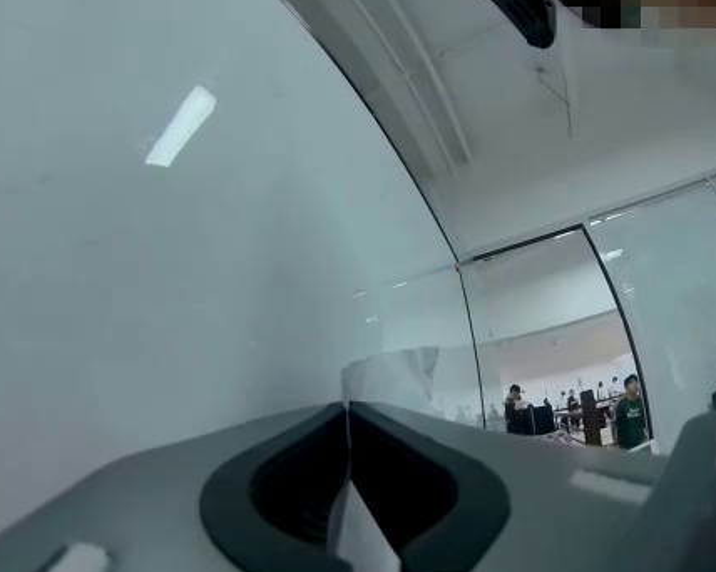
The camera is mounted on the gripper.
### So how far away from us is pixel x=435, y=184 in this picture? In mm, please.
It's roughly 2407 millimetres from the lens.

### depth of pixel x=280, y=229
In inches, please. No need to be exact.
About 5 inches from the camera.

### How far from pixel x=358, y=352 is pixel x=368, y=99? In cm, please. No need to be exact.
I get 233 centimetres.

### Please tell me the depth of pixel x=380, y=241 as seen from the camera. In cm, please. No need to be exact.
I'd estimate 26 centimetres.

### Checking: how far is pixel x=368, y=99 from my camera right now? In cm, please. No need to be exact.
Depth: 184 centimetres.

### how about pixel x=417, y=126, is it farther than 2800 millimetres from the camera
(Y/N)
N.

